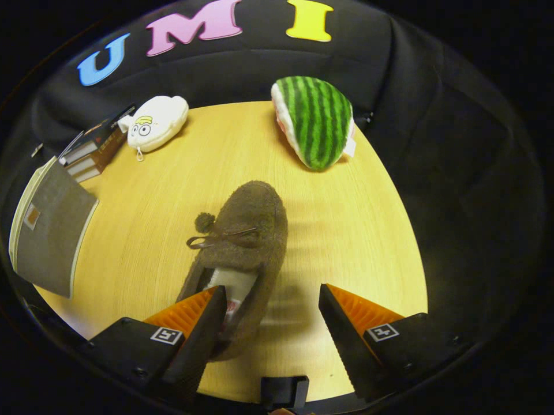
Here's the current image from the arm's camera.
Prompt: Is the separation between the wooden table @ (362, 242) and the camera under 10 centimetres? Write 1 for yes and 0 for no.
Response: 0

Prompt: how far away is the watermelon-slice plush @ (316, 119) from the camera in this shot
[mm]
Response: 265

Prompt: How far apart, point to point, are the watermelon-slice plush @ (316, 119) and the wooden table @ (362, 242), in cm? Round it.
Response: 22

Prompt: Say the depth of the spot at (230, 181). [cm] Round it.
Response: 31

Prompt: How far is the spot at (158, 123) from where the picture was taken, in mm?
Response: 338

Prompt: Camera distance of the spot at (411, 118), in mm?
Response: 512

